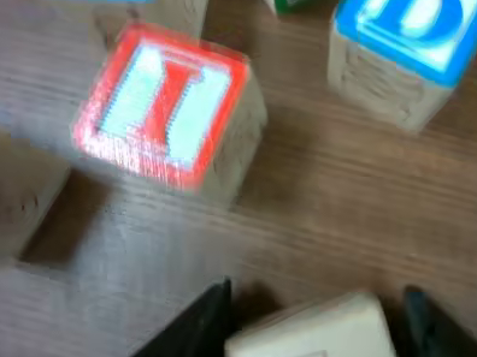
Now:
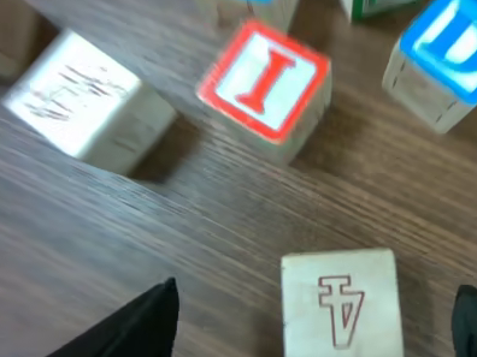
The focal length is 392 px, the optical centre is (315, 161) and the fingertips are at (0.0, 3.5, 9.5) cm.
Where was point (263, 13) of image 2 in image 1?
[151, 15]
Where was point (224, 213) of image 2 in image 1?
[155, 290]
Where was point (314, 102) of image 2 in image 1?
[240, 121]
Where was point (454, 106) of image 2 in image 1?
[425, 94]
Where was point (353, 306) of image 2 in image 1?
out of view
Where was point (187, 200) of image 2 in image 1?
[102, 282]
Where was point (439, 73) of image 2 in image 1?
[396, 55]
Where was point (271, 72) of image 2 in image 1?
[170, 91]
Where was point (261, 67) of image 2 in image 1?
[156, 87]
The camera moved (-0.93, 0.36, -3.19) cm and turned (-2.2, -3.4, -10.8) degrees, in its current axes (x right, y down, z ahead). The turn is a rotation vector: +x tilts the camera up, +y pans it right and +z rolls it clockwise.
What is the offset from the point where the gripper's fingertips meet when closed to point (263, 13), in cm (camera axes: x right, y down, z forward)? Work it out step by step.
In image 1: (151, 15)
Lens distortion: small
With the camera's turn undone = (151, 15) rotated by (2.2, 3.4, 10.8) degrees = (206, -25)
Shift in x = 206 - 263 = -57 px
Pixels from centre = 206 - 315 = -109 px
Depth = (focal length * move right - pixels from centre * move ahead) / shift = (392 * (-0.93) - (-109) * (-3.19)) / (-57) = (-364.56 - 347.71) / (-57) = -712.27 / (-57) = 12.5 cm
Right of the camera = (x - centre x) * depth / focal length = (263 - 315) * 12.5 / 392 = -1.7 cm
Down from the camera = (y - centre y) * depth / focal length = (13 - 161) * 12.5 / 392 = -4.7 cm
Offset = (right, down, depth) - fingertips = (-1.7, -4.7, 12.5) - (0.0, 3.5, 9.5) = (-1.7, -8.2, 3.0) cm
Between the fingers? no
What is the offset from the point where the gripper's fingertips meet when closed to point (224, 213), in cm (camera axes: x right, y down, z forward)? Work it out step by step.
In image 1: (155, 290)
Lens distortion: small
With the camera's turn undone = (155, 290) rotated by (2.2, 3.4, 10.8) degrees = (164, 242)
Shift in x = 164 - 224 = -60 px
Pixels from centre = 164 - 315 = -151 px
Depth = (focal length * move right - pixels from centre * move ahead) / shift = (392 * (-0.93) - (-151) * (-3.19)) / (-60) = (-364.56 - 481.69) / (-60) = -846.25 / (-60) = 14.1 cm
Right of the camera = (x - centre x) * depth / focal length = (224 - 315) * 14.1 / 392 = -3.3 cm
Down from the camera = (y - centre y) * depth / focal length = (213 - 161) * 14.1 / 392 = 1.9 cm
Offset = (right, down, depth) - fingertips = (-3.3, 1.9, 14.1) - (0.0, 3.5, 9.5) = (-3.3, -1.6, 4.6) cm
Between the fingers? no
